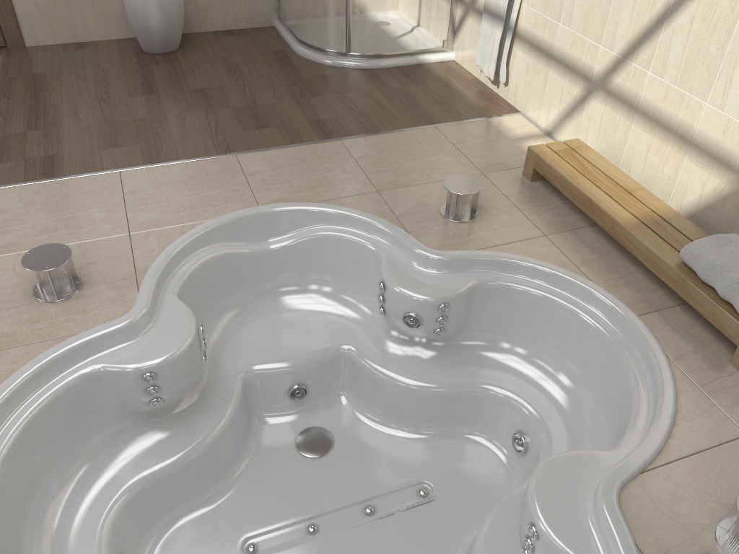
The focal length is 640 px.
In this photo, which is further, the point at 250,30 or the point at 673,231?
the point at 250,30

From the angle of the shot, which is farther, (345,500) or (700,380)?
(345,500)

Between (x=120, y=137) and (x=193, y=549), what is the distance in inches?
73.8

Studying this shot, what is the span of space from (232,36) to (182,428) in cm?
284

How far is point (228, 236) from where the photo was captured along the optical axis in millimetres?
2496

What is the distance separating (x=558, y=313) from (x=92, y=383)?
1567mm

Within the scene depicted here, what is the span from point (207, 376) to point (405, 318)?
760 millimetres

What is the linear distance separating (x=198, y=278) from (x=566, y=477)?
1.44 m

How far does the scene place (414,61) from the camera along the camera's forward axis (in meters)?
3.84

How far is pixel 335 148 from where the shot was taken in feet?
9.77

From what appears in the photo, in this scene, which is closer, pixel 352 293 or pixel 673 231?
pixel 673 231

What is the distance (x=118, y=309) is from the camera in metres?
2.07

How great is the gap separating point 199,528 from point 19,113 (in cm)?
224

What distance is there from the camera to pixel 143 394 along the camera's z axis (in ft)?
6.61

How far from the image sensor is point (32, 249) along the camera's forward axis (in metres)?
2.08

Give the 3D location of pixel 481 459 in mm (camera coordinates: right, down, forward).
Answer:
(426, 691, 2427)

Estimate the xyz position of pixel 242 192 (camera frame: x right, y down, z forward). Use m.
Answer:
(-0.53, -0.35, 2.64)

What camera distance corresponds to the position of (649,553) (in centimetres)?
148

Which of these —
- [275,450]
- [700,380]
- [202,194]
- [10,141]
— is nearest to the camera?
[700,380]

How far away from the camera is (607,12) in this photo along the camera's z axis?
8.64 feet

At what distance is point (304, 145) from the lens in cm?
299

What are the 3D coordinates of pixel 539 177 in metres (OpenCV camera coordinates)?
(0.74, -0.44, 2.80)

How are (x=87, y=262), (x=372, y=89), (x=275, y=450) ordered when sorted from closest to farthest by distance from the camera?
(x=87, y=262) → (x=275, y=450) → (x=372, y=89)
